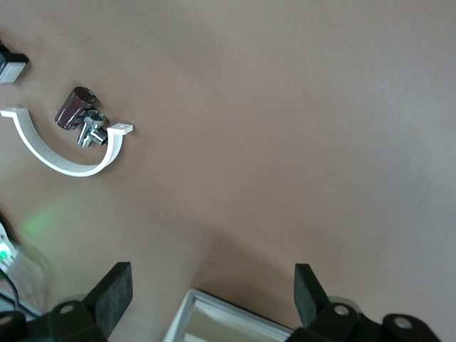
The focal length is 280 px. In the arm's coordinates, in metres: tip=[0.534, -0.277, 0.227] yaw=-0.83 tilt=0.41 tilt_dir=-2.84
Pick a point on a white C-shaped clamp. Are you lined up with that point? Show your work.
White C-shaped clamp: at (55, 162)
Where the gripper would land: (252, 144)
Offset right in the picture ~ -0.306 m
Offset up in the picture ~ -0.038 m
Picture right, in the arm's axes = (cos(yaw), sin(yaw)) = (cos(-0.83), sin(-0.83)) = (0.675, -0.738)
Picture up, in the arm's axes = (-sin(yaw), cos(yaw)) = (0.738, 0.675)
Move = offset right * picture right + offset up * picture up = -0.306 * (0.675, -0.738) + (-0.038) * (0.738, 0.675) = (-0.235, 0.200) m
Goal = tip + move = (0.534, -0.277) + (-0.235, 0.200) = (0.299, -0.077) m
Distance to move = sqrt((-0.235)**2 + 0.200**2) = 0.309 m
Lined up (within 0.02 m)? 0.309 >= 0.02, so no
